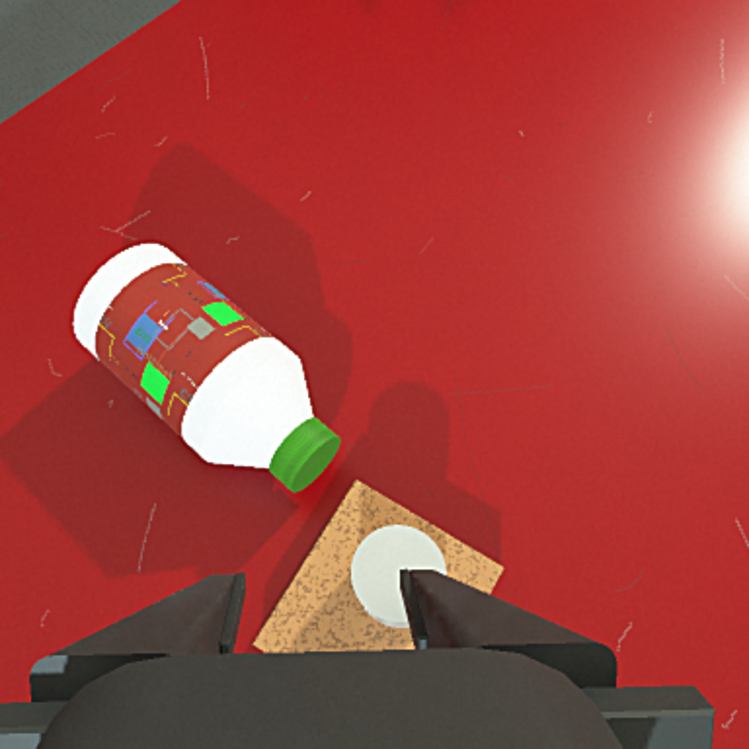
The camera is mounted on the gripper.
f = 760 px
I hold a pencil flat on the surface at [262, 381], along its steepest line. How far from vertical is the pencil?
About 52°
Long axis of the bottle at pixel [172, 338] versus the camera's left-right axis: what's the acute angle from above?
About 42°
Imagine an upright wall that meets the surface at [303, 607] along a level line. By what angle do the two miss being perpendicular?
About 0°
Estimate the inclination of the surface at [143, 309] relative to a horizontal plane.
About 5°
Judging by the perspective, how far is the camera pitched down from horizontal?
About 68°
